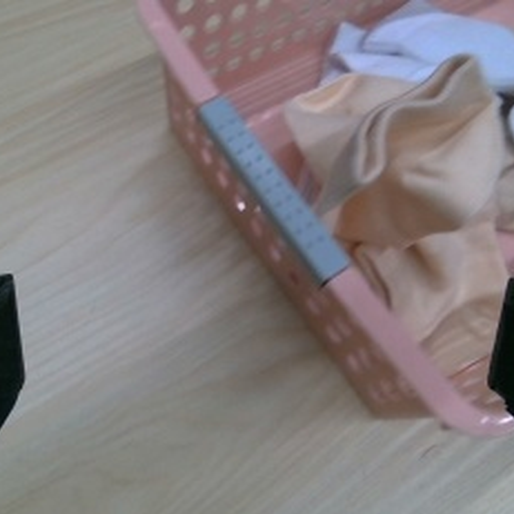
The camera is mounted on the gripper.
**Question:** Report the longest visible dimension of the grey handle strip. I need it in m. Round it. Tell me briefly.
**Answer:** I'd guess 0.08m.

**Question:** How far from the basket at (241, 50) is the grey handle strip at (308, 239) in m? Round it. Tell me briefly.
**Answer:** It comes to 0.15m.

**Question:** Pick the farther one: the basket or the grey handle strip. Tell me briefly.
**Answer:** That would be the basket.

